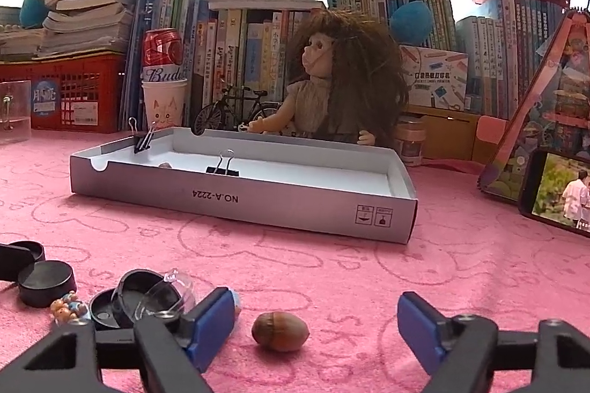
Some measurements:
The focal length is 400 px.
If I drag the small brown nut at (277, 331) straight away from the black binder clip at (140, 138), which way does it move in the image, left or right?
right
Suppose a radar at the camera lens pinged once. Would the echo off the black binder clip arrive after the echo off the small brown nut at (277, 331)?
yes
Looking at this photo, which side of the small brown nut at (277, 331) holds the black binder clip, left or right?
left
